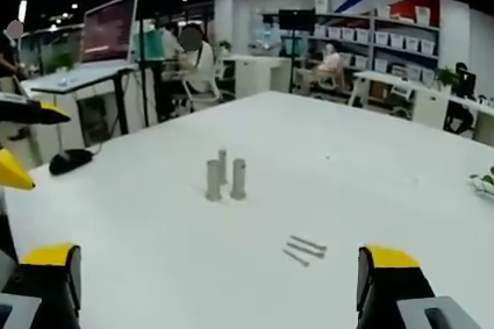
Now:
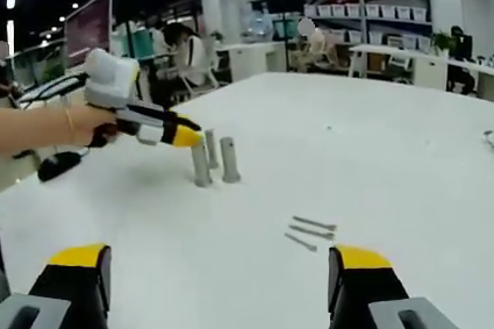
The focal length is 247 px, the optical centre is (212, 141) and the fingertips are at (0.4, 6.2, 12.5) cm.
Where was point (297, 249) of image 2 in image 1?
[293, 265]
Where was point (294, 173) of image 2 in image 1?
[294, 197]
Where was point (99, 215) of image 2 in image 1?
[108, 215]
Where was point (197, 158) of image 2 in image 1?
[210, 174]
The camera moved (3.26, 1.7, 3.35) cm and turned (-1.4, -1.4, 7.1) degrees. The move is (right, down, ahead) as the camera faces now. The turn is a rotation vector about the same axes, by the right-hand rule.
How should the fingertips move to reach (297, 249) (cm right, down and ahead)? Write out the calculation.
Match in image 1: (293, 265)
Lens distortion: too large to triangulate
Depth by eye ≈ 21.9 cm
Right of the camera ≈ 8.5 cm
Down from the camera ≈ 10.9 cm
Offset = (right, down, depth) − fingertips = (8.5, 10.9, 21.9) − (0.4, 6.2, 12.5) = (8.1, 4.7, 9.4) cm
Would the fingertips close on that exact spot? no
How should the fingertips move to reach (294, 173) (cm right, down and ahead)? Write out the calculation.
Match in image 1: (294, 197)
Lens distortion: too large to triangulate
Depth by eye ≈ 34.6 cm
Right of the camera ≈ 12.1 cm
Down from the camera ≈ 4.8 cm
Offset = (right, down, depth) − fingertips = (12.1, 4.8, 34.6) − (0.4, 6.2, 12.5) = (11.7, -1.4, 22.1) cm
Would the fingertips close on that exact spot? no
